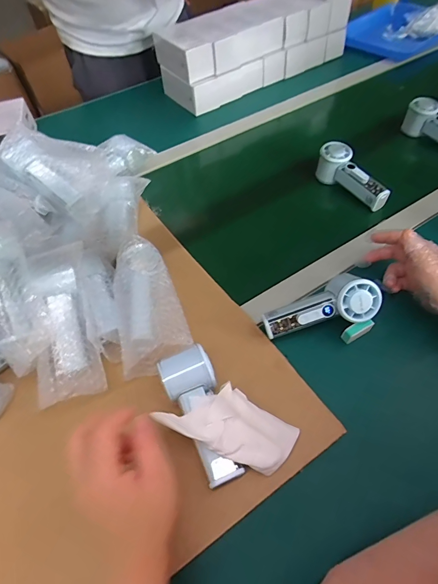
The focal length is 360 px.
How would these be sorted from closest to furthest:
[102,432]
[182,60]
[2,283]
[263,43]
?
[102,432] → [2,283] → [182,60] → [263,43]

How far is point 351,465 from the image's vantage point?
0.39 m

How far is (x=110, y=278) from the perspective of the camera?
1.721 feet

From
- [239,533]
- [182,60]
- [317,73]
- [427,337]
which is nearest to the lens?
[239,533]

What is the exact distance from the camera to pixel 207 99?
871 millimetres

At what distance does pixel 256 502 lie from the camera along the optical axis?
0.38 meters

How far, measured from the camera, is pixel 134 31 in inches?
35.20

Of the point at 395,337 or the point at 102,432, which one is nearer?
the point at 102,432

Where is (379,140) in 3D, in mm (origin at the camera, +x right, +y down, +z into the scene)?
(332, -314, 742)

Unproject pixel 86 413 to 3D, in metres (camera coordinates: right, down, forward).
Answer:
(-0.153, 0.141, 0.416)

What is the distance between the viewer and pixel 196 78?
2.654 feet

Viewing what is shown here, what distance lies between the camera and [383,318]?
517 mm

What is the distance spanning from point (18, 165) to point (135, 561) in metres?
0.55

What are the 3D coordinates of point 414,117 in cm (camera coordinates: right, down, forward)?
(40.4, -35.9, 74.0)

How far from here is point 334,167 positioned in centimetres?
65.4

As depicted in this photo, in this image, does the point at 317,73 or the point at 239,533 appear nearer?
the point at 239,533

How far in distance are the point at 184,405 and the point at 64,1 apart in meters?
1.00

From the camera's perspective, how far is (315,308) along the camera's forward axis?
46.8cm

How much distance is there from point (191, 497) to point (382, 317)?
349mm

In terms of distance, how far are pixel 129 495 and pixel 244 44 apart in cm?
104.0

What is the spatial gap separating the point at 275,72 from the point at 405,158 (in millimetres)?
411

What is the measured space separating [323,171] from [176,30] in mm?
585

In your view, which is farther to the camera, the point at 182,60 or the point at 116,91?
the point at 116,91
